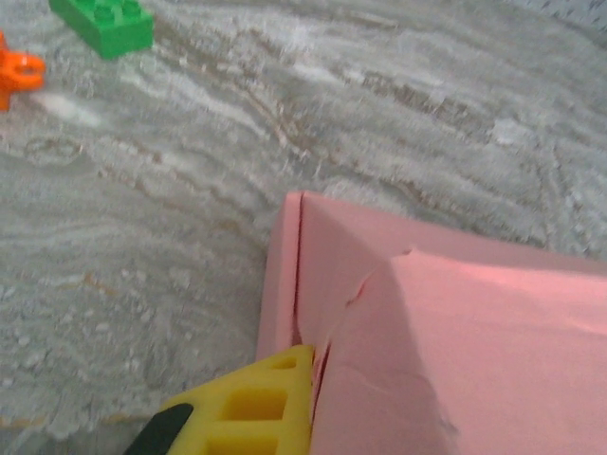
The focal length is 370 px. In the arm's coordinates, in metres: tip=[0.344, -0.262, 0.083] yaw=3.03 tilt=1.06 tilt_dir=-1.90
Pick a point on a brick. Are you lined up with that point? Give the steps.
Brick: pixel (101, 22)
Going straight down, the gripper lands at: (252, 403)
Gap right in the picture ≈ -0.101 m
Gap up in the picture ≈ 0.174 m
Picture right, in the arm's axes = (cos(yaw), sin(yaw)) = (cos(3.03), sin(3.03)) = (-0.994, 0.111)
Picture up, in the arm's axes = (-sin(yaw), cos(yaw)) = (-0.111, -0.994)
Move = gap right × picture right + gap up × picture up = -0.101 × (-0.994, 0.111) + 0.174 × (-0.111, -0.994) = (0.081, -0.184) m
New position = tip + move = (0.344, -0.262) + (0.081, -0.184) = (0.425, -0.446) m
Length of the move = √(0.081² + (-0.184)²) = 0.201 m
Lined up (within 0.02 m)? 0.201 ≥ 0.02, so no
